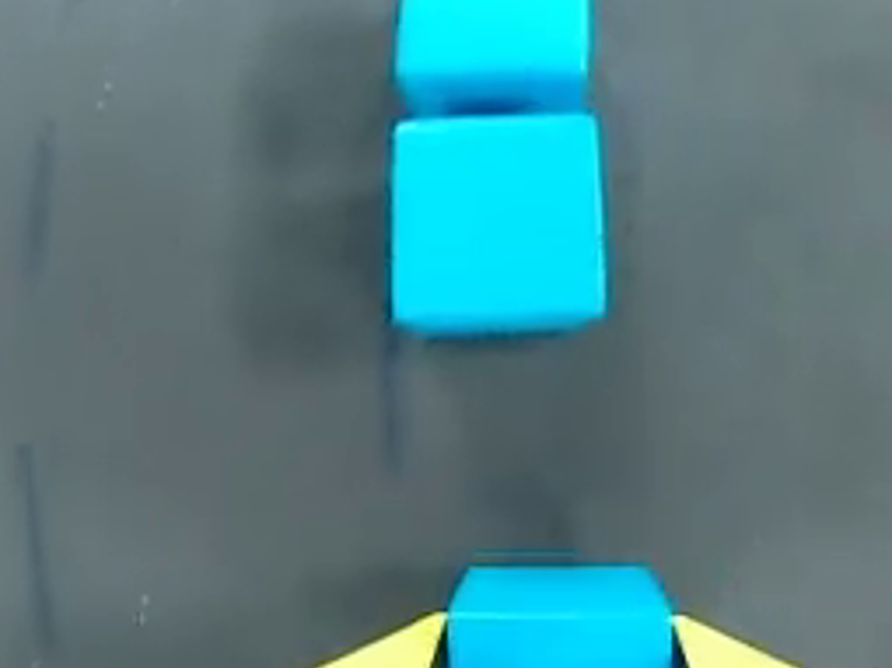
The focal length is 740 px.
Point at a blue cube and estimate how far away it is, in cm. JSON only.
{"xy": [498, 194], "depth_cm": 10.4}
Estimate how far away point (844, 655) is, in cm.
13.0
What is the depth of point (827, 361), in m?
0.13
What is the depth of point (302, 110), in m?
0.13
